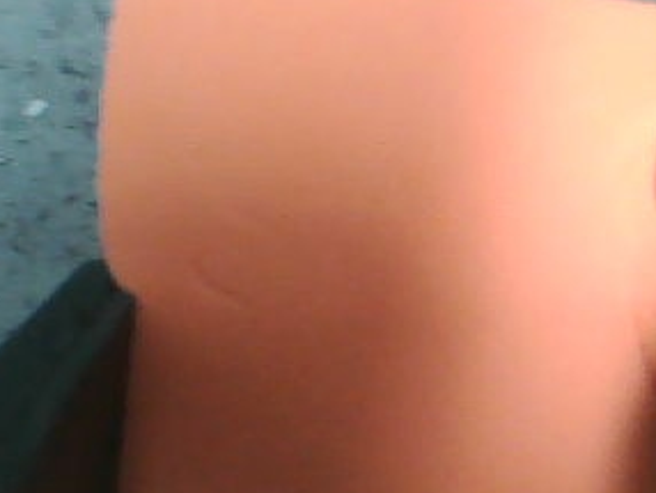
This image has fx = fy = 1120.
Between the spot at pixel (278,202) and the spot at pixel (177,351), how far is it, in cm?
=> 1.7 cm
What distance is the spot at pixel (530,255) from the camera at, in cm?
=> I'd say 10.5 cm.
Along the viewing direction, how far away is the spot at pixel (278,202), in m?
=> Depth: 0.108 m.
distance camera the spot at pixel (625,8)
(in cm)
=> 10.6 cm, roughly.
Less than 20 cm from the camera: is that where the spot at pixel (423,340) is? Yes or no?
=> yes
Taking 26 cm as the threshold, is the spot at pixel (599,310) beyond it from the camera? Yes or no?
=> no
